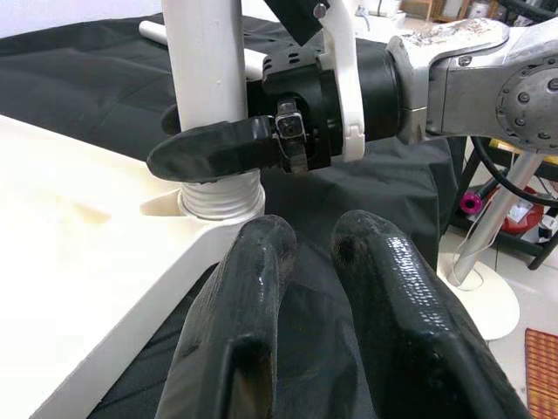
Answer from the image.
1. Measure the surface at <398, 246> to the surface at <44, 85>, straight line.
Around 447 mm.
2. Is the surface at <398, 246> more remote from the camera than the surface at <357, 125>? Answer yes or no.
No.
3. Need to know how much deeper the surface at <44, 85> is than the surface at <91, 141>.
Around 81 mm.
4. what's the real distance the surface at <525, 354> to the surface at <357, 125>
Around 996 mm.
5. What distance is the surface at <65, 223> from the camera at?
Around 210 mm.
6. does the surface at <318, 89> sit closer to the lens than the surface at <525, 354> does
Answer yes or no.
Yes.
